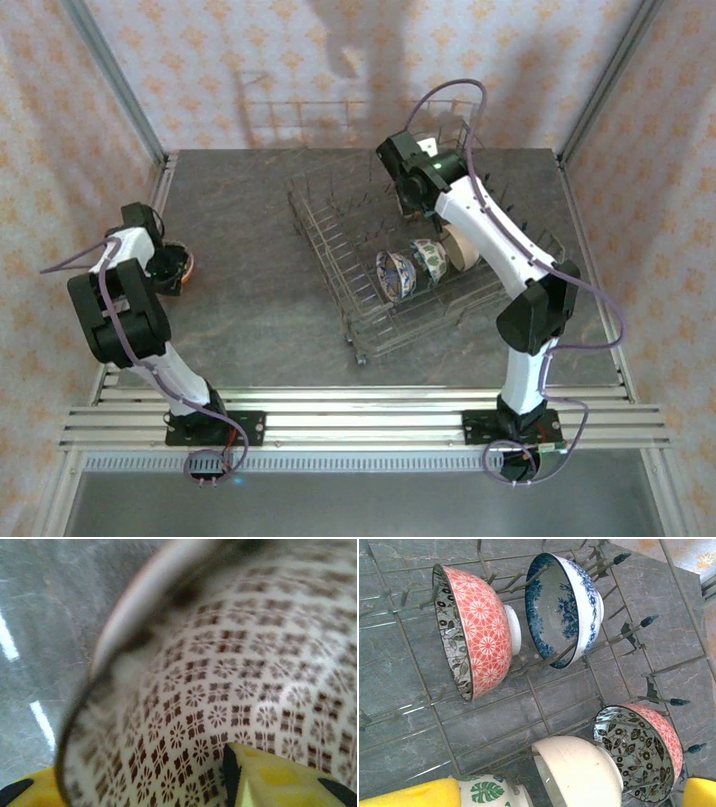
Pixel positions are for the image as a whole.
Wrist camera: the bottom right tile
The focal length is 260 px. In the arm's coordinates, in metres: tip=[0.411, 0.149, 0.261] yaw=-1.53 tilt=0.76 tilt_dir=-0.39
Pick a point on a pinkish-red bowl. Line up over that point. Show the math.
Pinkish-red bowl: pixel (480, 631)
Going straight down, the gripper lands at: (498, 763)
Error right in the image ≈ -0.035 m
Error up in the image ≈ 0.100 m
Image right, in the arm's axes = (cos(yaw), sin(yaw)) = (cos(-1.53), sin(-1.53)) = (0.041, -0.999)
Image up, in the arm's axes = (-sin(yaw), cos(yaw)) = (0.999, 0.041)
Move = error right * image right + error up * image up = -0.035 * (0.041, -0.999) + 0.100 * (0.999, 0.041) = (0.098, 0.039) m
New position = tip + move = (0.411, 0.149) + (0.098, 0.039) = (0.509, 0.188) m
Length of the move = sqrt(0.098^2 + 0.039^2) = 0.105 m
Lined up already (within 0.02 m)? 0.105 >= 0.02, so no
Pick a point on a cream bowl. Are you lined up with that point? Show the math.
Cream bowl: pixel (579, 785)
Going straight down, the gripper lands at: (498, 763)
Error right in the image ≈ 0.049 m
Error up in the image ≈ -0.013 m
Image right, in the arm's axes = (cos(yaw), sin(yaw)) = (cos(-1.53), sin(-1.53)) = (0.041, -0.999)
Image up, in the arm's axes = (-sin(yaw), cos(yaw)) = (0.999, 0.041)
Move = error right * image right + error up * image up = 0.049 * (0.041, -0.999) + (-0.013) * (0.999, 0.041) = (-0.011, -0.049) m
New position = tip + move = (0.411, 0.149) + (-0.011, -0.049) = (0.400, 0.100) m
Length of the move = sqrt((-0.011)^2 + (-0.049)^2) = 0.050 m
Lined up (within 0.02 m)? 0.050 >= 0.02, so no
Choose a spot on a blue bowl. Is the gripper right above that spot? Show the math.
Blue bowl: pixel (562, 608)
Going straight down, the gripper lands at: (498, 763)
Error right in the image ≈ 0.059 m
Error up in the image ≈ 0.186 m
Image right, in the arm's axes = (cos(yaw), sin(yaw)) = (cos(-1.53), sin(-1.53)) = (0.041, -0.999)
Image up, in the arm's axes = (-sin(yaw), cos(yaw)) = (0.999, 0.041)
Move = error right * image right + error up * image up = 0.059 * (0.041, -0.999) + 0.186 * (0.999, 0.041) = (0.188, -0.051) m
New position = tip + move = (0.411, 0.149) + (0.188, -0.051) = (0.599, 0.098) m
Length of the move = sqrt(0.188^2 + (-0.051)^2) = 0.195 m
Lined up (within 0.02 m)? 0.195 >= 0.02, so no
